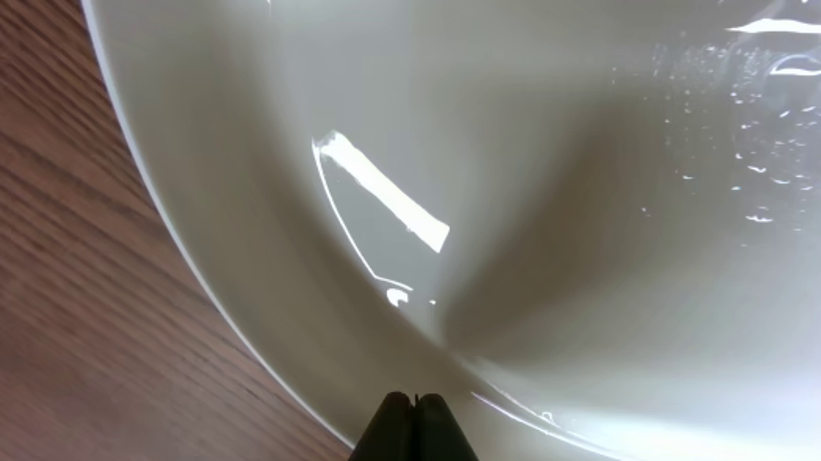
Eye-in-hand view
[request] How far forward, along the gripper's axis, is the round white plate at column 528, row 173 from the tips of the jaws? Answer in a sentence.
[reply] Only counting the approach direction, the round white plate at column 528, row 173 is forward of the fingertip plane by 1.4 centimetres.
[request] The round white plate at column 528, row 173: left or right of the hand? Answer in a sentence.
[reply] Compared with the jaws, the round white plate at column 528, row 173 is off to the right.
